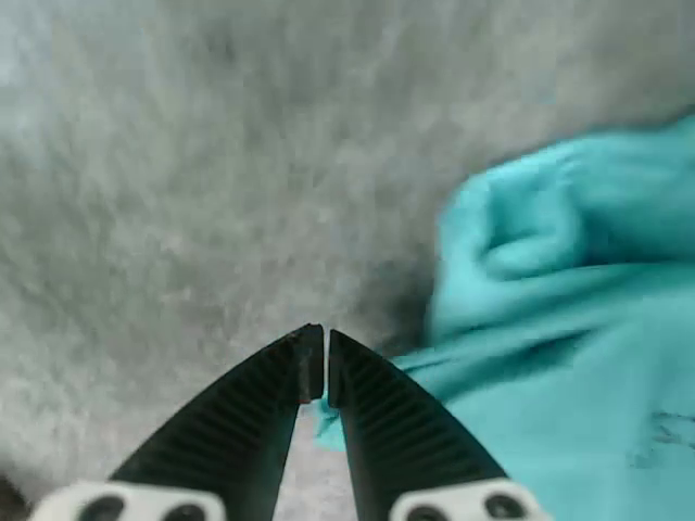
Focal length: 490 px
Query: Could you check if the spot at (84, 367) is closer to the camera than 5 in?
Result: no
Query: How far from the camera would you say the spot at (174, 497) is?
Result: about 7.2 cm
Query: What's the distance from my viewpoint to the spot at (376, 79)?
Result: about 12.0 cm
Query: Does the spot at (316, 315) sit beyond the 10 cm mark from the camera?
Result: yes
